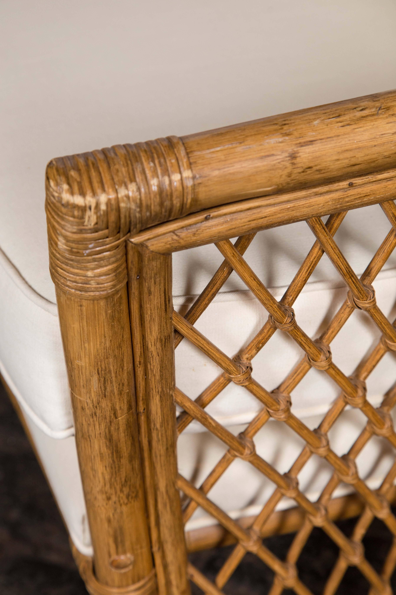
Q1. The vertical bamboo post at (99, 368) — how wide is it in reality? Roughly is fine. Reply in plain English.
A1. I'd estimate 36 mm.

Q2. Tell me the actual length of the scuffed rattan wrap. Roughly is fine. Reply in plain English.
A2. around 91 mm

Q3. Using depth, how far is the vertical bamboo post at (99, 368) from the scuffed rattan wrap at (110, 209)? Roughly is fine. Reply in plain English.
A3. They're about 111 mm apart.

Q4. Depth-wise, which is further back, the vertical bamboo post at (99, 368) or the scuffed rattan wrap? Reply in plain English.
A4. That would be the vertical bamboo post.

